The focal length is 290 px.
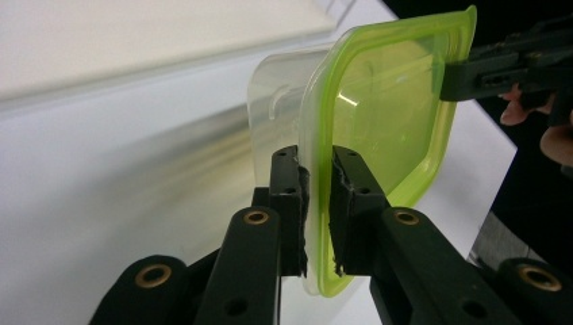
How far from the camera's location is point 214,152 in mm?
196

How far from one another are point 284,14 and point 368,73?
17.6cm

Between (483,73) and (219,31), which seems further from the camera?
(219,31)

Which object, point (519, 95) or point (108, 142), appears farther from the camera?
point (519, 95)

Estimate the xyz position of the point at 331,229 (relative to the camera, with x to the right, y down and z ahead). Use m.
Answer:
(0.014, 0.021, 0.093)

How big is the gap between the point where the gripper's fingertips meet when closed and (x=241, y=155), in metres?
0.10

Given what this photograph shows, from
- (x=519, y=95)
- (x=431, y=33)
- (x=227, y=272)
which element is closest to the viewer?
(x=227, y=272)

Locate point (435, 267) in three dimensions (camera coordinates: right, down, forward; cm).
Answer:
(2.8, 2.0, 5.5)

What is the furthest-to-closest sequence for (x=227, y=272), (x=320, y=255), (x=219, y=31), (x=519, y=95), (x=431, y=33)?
(x=219, y=31) → (x=519, y=95) → (x=431, y=33) → (x=320, y=255) → (x=227, y=272)

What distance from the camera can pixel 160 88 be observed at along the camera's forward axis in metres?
0.20

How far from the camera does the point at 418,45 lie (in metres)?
0.16

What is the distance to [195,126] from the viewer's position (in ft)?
0.65

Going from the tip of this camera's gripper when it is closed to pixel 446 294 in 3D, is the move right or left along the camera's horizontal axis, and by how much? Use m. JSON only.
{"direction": "right", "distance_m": 0.017}

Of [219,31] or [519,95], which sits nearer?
[519,95]

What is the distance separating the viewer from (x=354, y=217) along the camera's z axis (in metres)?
0.08

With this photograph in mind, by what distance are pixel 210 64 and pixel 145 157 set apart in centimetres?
9.7

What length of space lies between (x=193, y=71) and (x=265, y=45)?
0.07m

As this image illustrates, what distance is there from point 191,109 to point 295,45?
14.3 centimetres

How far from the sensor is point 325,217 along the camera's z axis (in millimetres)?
99

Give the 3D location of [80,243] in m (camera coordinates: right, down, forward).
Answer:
(-0.099, 0.038, 0.139)

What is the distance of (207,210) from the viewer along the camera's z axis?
0.17 metres

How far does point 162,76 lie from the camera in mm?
206

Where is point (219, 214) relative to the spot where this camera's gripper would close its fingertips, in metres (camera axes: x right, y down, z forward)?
(-0.050, 0.024, 0.063)

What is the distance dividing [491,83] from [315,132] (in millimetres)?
143

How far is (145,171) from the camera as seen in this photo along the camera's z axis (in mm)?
169

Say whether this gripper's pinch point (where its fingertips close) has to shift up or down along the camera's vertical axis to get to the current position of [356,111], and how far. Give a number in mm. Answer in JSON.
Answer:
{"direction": "up", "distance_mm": 34}

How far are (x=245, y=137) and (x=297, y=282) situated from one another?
0.10 metres
